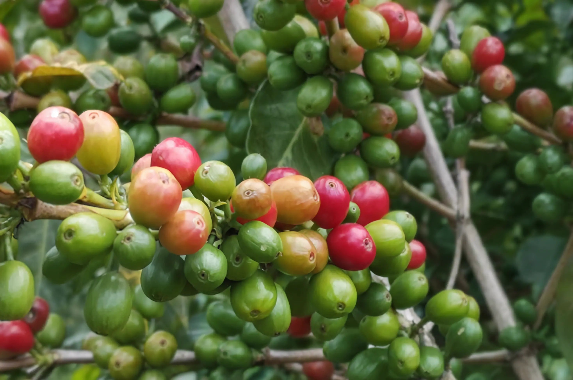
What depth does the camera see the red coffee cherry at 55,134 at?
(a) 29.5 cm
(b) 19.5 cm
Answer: (b)
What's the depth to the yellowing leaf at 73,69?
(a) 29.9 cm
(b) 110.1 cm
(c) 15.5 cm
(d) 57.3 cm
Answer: (a)
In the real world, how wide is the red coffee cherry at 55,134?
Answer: 1.4 cm.
